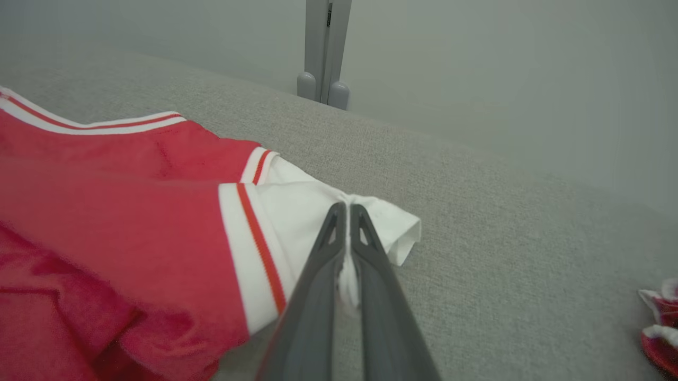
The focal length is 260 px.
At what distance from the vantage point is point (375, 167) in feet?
0.720

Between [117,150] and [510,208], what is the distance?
11.87 inches

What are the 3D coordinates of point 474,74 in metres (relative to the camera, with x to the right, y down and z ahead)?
(0.246, -0.205, 0.464)

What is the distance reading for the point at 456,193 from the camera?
0.215m

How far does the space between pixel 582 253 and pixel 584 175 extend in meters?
0.506

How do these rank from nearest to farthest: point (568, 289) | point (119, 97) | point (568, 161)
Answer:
point (568, 289) < point (119, 97) < point (568, 161)

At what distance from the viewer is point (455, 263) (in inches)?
6.74

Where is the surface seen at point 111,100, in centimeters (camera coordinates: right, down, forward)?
(-19.6, -7.7, 21.9)

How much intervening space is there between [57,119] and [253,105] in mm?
148

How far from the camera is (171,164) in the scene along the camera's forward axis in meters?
0.180

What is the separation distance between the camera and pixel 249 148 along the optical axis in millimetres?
192

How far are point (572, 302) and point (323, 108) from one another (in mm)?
255

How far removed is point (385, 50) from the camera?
46.9 cm

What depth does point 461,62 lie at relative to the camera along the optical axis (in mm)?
453

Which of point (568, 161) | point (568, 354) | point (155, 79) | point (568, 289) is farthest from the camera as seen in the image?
point (568, 161)

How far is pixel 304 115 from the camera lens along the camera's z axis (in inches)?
9.96

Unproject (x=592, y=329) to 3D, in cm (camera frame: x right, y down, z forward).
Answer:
(16.3, 9.1, 15.8)

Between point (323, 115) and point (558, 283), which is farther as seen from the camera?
point (323, 115)

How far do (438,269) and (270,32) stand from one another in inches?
20.15

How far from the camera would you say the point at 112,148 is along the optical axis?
6.82 inches

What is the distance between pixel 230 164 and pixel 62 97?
0.581 ft

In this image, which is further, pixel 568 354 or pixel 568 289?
pixel 568 289
